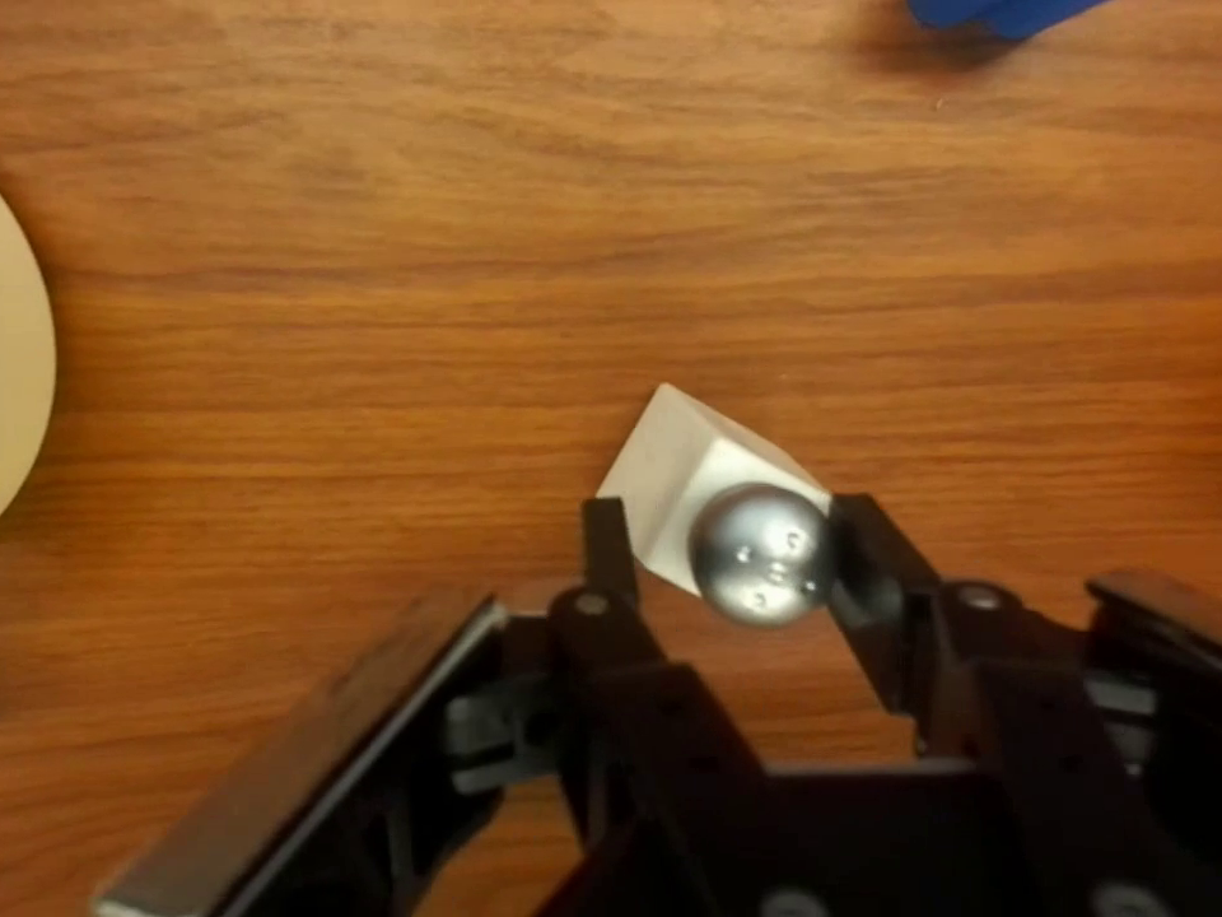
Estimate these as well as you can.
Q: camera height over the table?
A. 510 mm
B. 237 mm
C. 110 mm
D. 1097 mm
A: B
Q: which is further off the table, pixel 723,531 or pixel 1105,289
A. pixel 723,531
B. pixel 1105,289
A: A
